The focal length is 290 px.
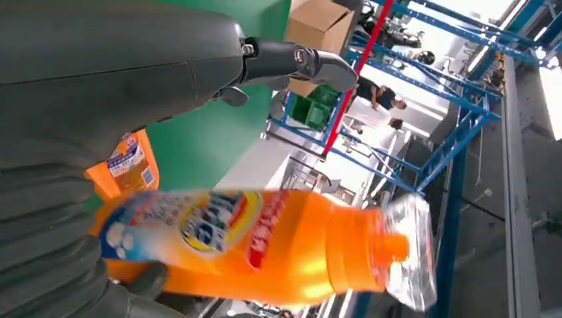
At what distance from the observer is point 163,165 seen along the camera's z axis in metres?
0.526

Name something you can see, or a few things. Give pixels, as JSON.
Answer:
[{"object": "bottle", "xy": [264, 241]}]

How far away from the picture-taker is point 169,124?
0.486m
